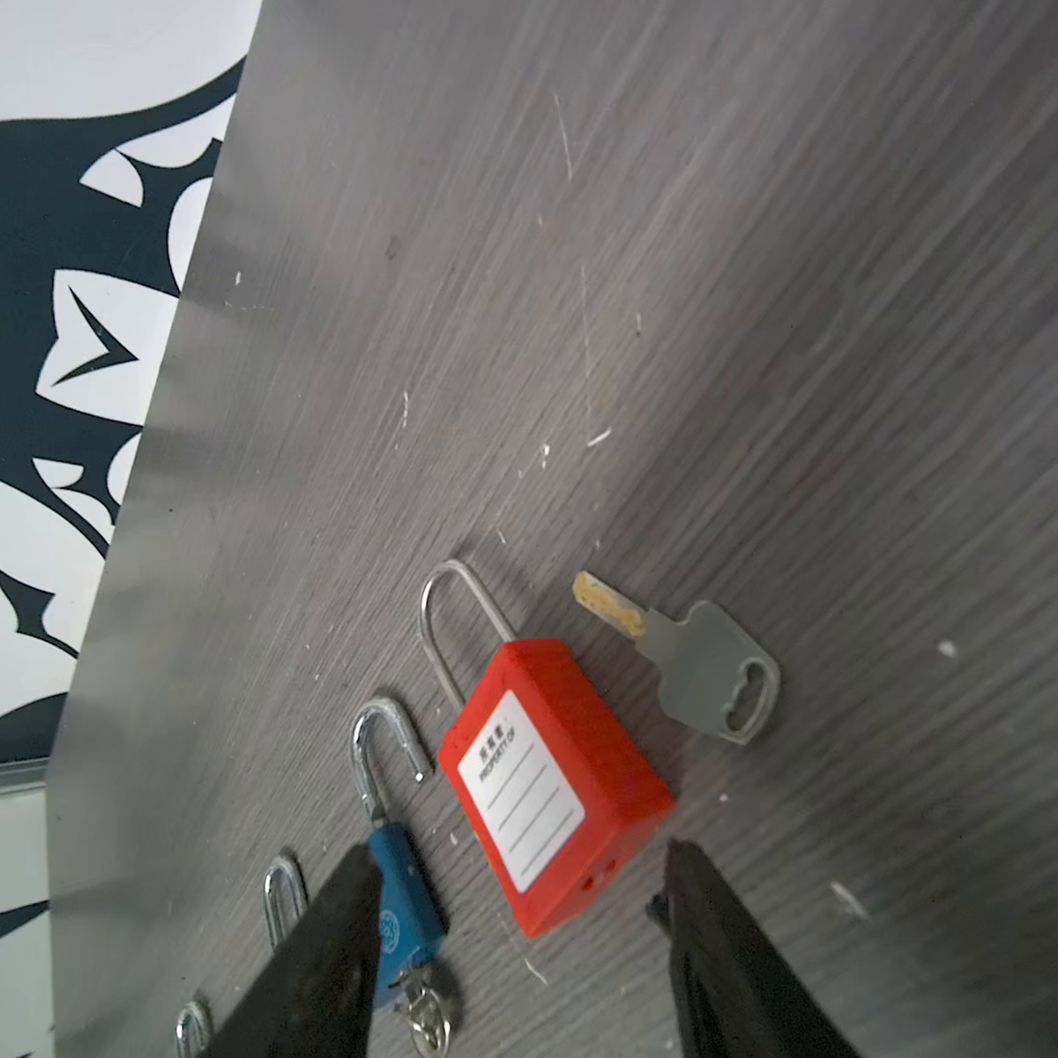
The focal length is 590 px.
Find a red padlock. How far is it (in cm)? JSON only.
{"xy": [565, 799], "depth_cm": 11.9}
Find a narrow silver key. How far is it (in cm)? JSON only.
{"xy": [718, 670], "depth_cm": 11.8}
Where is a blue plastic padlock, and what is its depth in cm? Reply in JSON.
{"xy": [413, 931], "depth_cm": 16.5}
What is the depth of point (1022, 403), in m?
0.088
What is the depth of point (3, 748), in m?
0.744
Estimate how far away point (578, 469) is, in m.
0.150
